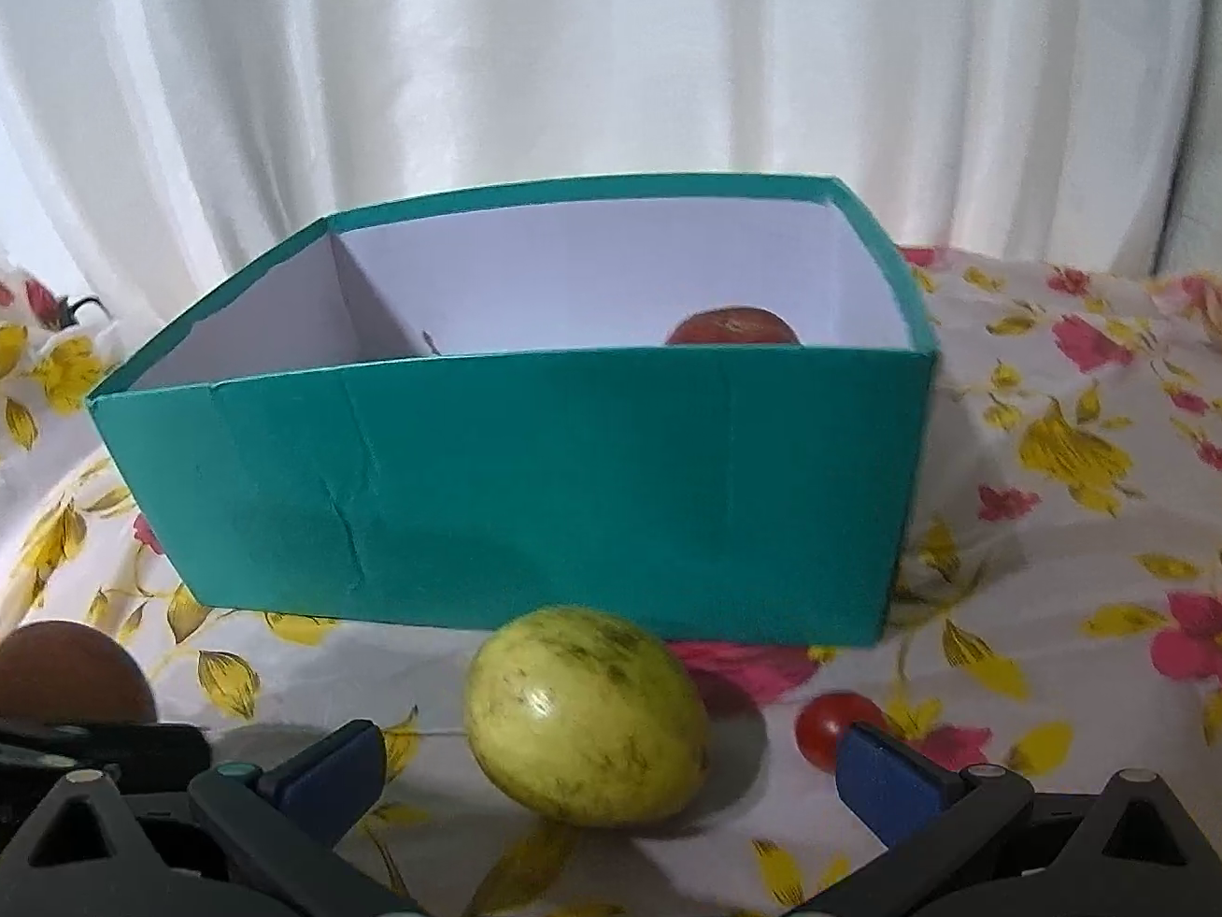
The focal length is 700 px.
**Estimate the yellow-green fruit at x=584, y=719's real width, not how big it looks in the image.
[a] 0.040 m
[b] 0.061 m**
b

**Of the flowered cloth and the small red fruit at x=822, y=723, which one is farther from the camera?
[a] the flowered cloth
[b] the small red fruit**
a

